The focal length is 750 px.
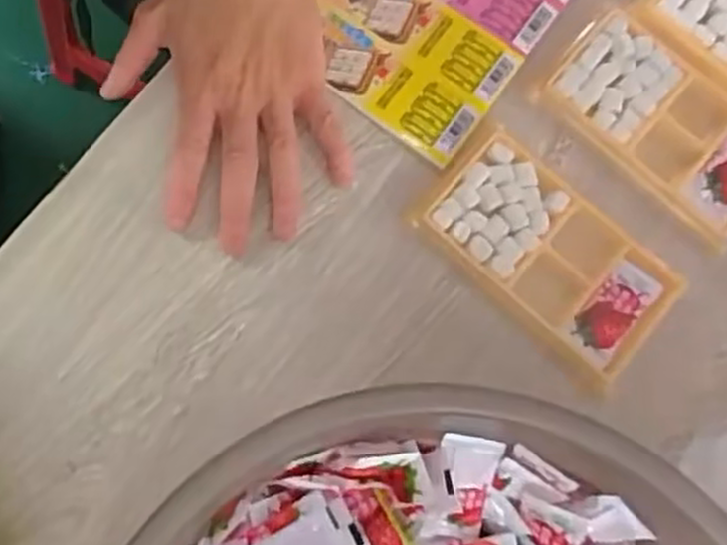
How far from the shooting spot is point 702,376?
0.440 metres

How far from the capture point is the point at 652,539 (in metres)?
0.343

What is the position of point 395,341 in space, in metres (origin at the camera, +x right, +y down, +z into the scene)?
(0.014, 0.034, 0.414)

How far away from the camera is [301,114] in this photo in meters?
0.402

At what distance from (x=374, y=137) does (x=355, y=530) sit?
20.0 centimetres

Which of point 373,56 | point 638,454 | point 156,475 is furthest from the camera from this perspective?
point 373,56

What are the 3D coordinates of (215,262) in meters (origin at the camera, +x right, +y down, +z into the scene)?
(-0.081, -0.007, 0.396)

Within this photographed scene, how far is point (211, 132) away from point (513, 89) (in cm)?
17.5

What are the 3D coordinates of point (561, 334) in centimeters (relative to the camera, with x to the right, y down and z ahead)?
(9.9, 2.9, 41.5)

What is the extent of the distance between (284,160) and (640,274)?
19.7 cm

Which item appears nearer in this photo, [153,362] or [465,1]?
[153,362]

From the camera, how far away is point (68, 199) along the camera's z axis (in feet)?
1.264

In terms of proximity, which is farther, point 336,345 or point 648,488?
point 336,345

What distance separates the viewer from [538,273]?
0.415 m

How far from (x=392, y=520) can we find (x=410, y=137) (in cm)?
19.6

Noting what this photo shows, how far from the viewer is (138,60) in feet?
1.302

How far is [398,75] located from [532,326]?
154 millimetres

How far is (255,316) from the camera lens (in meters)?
0.399

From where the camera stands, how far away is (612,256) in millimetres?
424

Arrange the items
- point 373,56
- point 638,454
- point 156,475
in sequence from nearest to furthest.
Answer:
point 638,454, point 156,475, point 373,56

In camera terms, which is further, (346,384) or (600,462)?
(346,384)

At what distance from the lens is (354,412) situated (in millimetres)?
306

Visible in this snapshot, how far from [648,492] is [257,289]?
0.645ft
